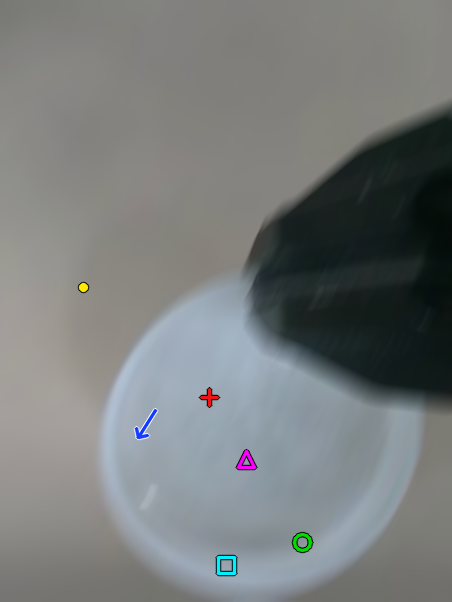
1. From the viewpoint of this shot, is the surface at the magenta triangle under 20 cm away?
yes
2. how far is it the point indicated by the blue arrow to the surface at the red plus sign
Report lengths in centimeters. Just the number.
1.9
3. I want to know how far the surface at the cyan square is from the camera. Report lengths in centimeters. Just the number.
10.3
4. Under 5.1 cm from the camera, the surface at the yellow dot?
no
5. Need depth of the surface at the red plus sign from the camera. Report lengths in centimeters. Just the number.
11.0
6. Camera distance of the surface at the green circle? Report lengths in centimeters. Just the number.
10.5
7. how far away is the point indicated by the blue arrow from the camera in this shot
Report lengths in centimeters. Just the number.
10.7
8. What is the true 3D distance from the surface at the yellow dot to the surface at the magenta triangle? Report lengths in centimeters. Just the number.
5.6
